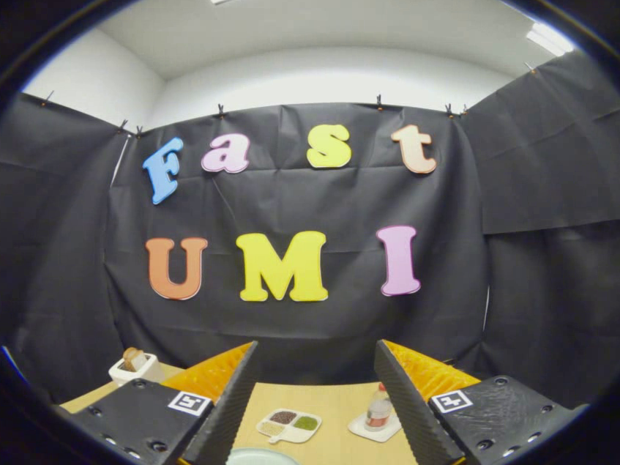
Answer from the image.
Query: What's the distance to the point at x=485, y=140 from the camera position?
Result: 0.803 meters
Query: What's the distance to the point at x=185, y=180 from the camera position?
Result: 0.901 meters
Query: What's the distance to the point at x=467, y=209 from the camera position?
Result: 0.845 meters
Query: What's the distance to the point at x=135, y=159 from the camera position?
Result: 0.914 meters
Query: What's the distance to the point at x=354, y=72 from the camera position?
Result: 1.091 meters
